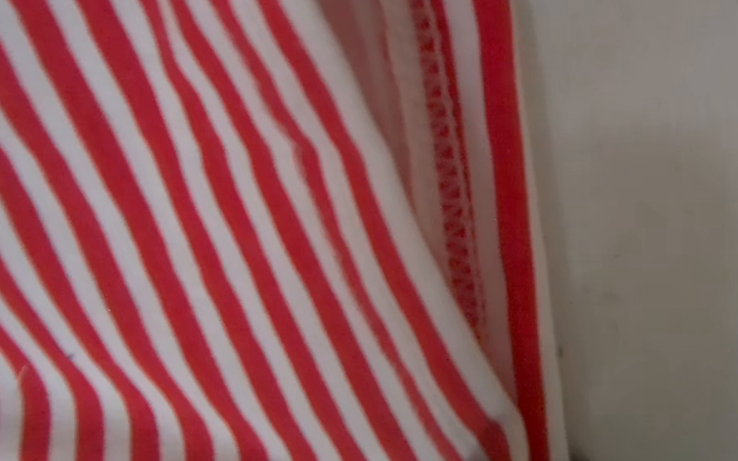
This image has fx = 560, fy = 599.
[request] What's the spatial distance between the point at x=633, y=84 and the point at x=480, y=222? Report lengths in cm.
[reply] ~2.8 cm
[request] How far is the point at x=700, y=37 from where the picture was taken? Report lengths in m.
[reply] About 0.060 m from the camera.
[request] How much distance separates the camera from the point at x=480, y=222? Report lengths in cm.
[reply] 8.0 cm.
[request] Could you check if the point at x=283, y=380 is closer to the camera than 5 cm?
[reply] No.
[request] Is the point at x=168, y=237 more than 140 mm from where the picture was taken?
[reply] No.
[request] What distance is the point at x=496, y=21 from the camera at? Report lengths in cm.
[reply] That's 6.9 cm.
